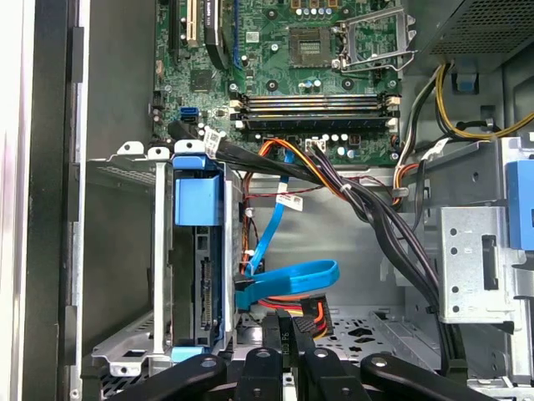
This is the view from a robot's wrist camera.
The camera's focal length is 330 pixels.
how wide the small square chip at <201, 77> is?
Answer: 21 millimetres
